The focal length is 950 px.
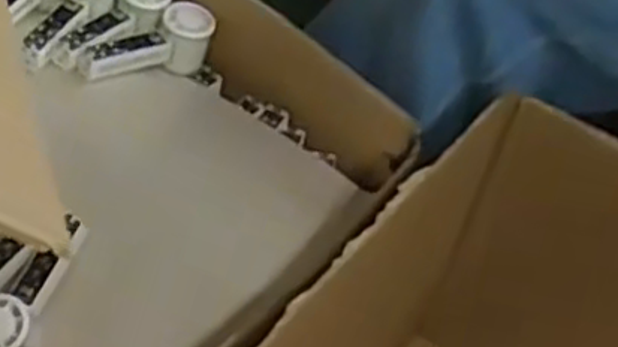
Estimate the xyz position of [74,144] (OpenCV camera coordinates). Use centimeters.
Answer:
(-25.0, -3.2, 99.6)

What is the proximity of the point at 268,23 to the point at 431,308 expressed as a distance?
0.385 metres

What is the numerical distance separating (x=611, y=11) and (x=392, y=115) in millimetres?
207

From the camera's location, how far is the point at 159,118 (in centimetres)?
103.2

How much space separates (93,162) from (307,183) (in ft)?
0.747

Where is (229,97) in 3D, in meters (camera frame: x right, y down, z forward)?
(-0.090, -0.084, 1.075)

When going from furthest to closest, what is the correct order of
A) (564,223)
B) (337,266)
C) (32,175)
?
(564,223), (337,266), (32,175)

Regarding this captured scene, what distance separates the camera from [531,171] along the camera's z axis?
90.7 centimetres

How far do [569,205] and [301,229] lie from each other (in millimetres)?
257

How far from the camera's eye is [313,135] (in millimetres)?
1031

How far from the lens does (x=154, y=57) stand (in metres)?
1.042

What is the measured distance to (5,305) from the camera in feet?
2.702

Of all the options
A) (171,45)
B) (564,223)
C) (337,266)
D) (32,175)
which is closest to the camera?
(32,175)

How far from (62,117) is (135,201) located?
11.8 cm

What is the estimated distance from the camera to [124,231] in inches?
39.02

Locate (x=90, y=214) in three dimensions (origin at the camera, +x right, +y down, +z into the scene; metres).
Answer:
(-0.231, 0.042, 0.986)

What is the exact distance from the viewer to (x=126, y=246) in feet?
3.240

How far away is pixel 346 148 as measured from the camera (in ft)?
3.307

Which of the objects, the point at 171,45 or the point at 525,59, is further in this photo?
the point at 171,45

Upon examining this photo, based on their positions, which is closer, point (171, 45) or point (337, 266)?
point (337, 266)

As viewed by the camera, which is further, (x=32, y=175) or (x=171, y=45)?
(x=171, y=45)

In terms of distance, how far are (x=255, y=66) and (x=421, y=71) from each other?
204 mm

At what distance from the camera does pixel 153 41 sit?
3.422 feet
